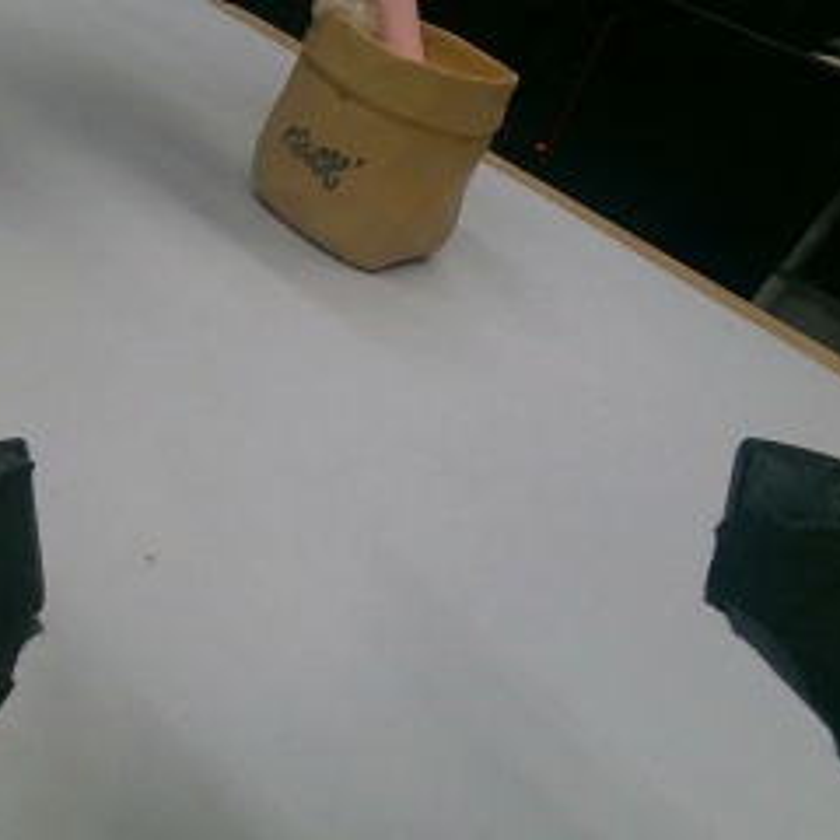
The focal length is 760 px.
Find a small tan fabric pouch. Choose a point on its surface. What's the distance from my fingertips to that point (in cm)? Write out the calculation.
Where the fingertips would meet: pixel (373, 464), depth ≈ 11.2 cm
Small tan fabric pouch: pixel (383, 120), depth ≈ 25.9 cm
Forward = object depth − fingertip depth = 25.9 − 11.2 = 14.7 cm
Right of the fingertips ≈ 1.5 cm
Down from the fingertips ≈ -10.9 cm
Distance = √(forward² + right² + down²) = √(14.7² + 1.5² + (-10.9)²) = 18.4 cm
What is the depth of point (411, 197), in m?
0.277
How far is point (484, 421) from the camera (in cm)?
23.8
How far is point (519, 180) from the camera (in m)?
0.475
